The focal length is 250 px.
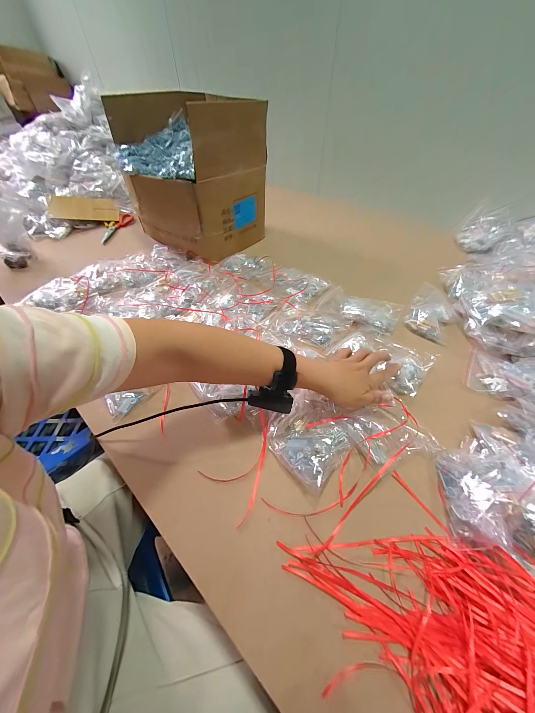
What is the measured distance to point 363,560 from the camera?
0.303 metres

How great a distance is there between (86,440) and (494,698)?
1241 mm

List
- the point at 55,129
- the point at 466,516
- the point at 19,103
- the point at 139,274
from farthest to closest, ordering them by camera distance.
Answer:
1. the point at 19,103
2. the point at 55,129
3. the point at 139,274
4. the point at 466,516

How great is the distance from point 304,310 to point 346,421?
0.999ft

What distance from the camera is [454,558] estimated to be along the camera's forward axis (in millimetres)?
297

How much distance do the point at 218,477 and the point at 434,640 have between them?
292 millimetres

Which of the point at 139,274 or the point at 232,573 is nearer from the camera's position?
the point at 232,573

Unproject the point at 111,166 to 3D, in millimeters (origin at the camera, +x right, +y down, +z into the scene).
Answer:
(-685, -834, 1089)

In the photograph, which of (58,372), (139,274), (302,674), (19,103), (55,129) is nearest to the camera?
(58,372)

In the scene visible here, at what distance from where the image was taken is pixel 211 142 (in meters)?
0.585

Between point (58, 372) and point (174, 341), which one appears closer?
point (58, 372)

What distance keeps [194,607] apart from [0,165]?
5.654ft

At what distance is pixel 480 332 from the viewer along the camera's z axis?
0.536 m

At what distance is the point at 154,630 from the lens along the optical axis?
14.27 inches

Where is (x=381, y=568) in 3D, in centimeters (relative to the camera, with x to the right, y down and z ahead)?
(13.7, 25.5, 29.8)

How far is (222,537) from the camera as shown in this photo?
32.3cm

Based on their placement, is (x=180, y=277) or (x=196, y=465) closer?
(x=196, y=465)

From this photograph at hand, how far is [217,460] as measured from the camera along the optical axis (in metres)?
0.383

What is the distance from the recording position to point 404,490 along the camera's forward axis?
1.164 feet

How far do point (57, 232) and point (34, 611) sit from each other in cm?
114.5

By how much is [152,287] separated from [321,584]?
28.60 inches

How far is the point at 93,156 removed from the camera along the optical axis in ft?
3.515

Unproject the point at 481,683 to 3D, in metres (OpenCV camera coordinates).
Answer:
(0.200, 0.306, 0.232)
